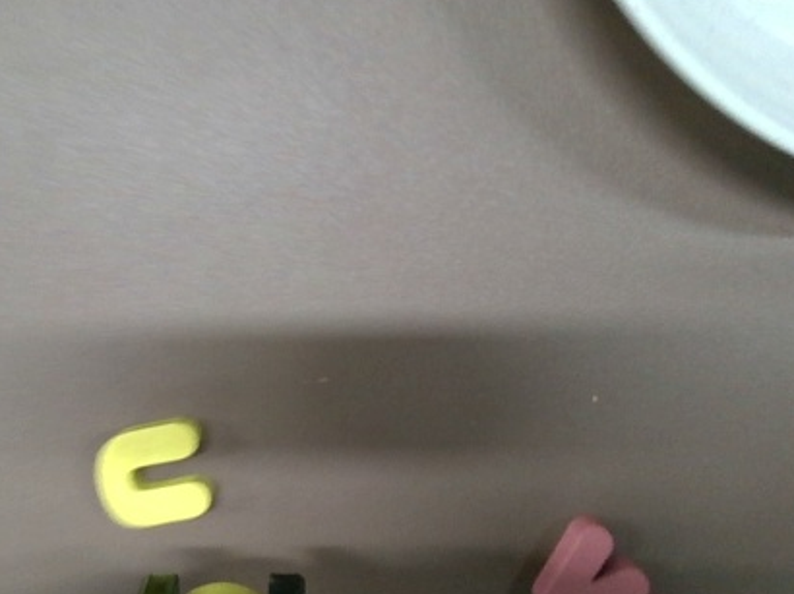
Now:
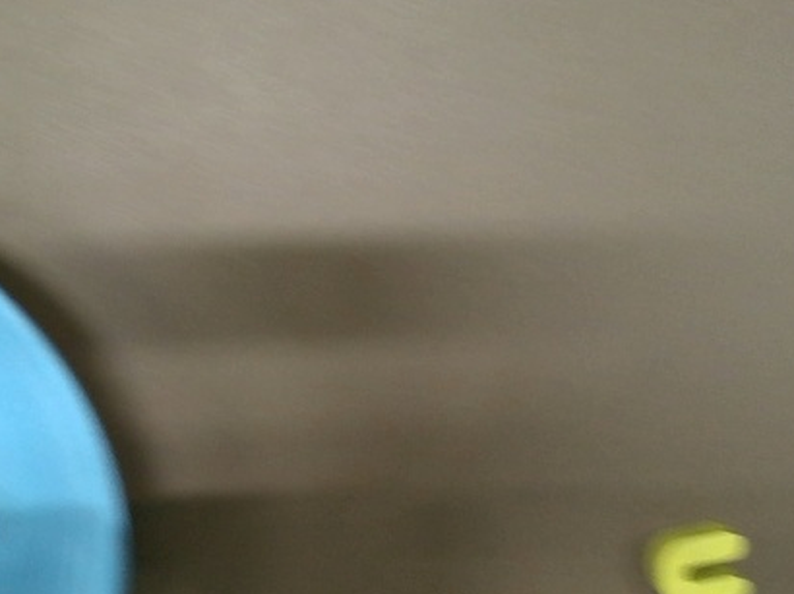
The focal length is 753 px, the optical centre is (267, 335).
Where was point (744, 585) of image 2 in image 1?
[203, 496]
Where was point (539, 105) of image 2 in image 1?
out of view
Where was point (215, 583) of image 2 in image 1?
out of view
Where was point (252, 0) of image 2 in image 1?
out of view
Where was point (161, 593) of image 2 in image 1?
out of view
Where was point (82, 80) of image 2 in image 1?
out of view
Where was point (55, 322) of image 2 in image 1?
out of view
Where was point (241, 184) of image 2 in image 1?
out of view
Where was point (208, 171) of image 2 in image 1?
out of view
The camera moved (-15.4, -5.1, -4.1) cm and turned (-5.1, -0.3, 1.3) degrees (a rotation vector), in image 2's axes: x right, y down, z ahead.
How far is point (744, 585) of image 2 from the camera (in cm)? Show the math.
Same point in image 1: (203, 496)
Lens distortion: small
Corrected for the turn = (203, 496) rotated by (5.1, 0.3, -1.3) degrees = (211, 428)
Disparity in x = 211 − 744 = -533 px
Pixels from centre = 211 − 267 = -56 px
Depth = (focal length × move right − pixels from centre × move ahead) / disparity = (753 × (-15.4) − (-56) × (-4.1)) / (-533) = (-11596.2 − 229.6) / (-533) = -11825.8 / (-533) = 22.2 cm
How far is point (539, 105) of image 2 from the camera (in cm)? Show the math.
Same point in image 1: out of view, so can't triangulate
Estimated depth ≈ 20.0 cm
